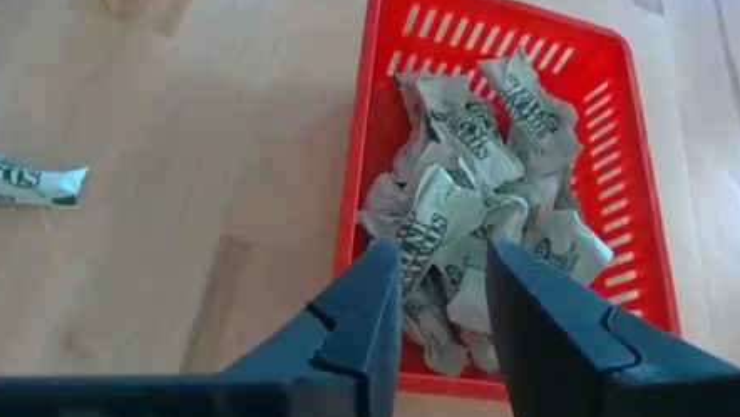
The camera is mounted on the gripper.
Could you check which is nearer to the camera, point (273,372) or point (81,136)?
Point (273,372).
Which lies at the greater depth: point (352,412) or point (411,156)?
Point (411,156).
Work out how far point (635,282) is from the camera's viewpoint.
0.186 m.
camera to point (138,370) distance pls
0.179 m.
